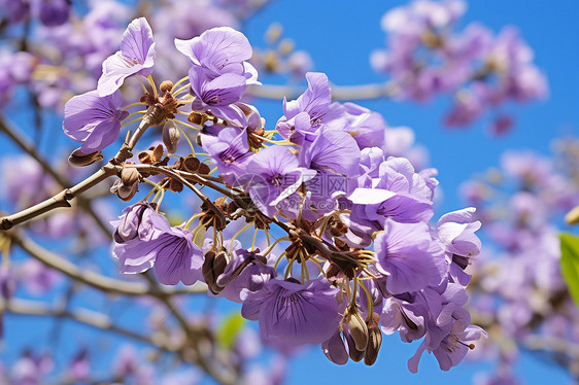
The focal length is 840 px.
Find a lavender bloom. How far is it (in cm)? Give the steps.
Position in the image: (294, 310)
Edge pixels: (242, 307), (339, 314)
Size in pixels = sqrt((339 - 242)^2 + (314 - 307)^2) = 97 px
Actual size ≈ 4.7 cm
Distance = focal length * actual size / size in pixels = 840 * 4.7 / 97 = 40.7 cm
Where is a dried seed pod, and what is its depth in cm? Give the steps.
Position in the image: (373, 341)
Edge pixels: (370, 365), (376, 313)
Size in pixels = sqrt((376 - 370)^2 + (365 - 313)^2) = 52 px
Actual size ≈ 2.5 cm
Distance = focal length * actual size / size in pixels = 840 * 2.5 / 52 = 40.4 cm
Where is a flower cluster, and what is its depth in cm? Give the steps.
Position in the image: (285, 195)
Edge pixels: (100, 83), (480, 337)
Size in pixels = sqrt((480 - 100)^2 + (337 - 83)^2) = 457 px
Actual size ≈ 22.0 cm
Distance = focal length * actual size / size in pixels = 840 * 22.0 / 457 = 40.4 cm
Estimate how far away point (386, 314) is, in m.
0.41
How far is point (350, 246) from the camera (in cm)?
38.9
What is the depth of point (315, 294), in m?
0.40
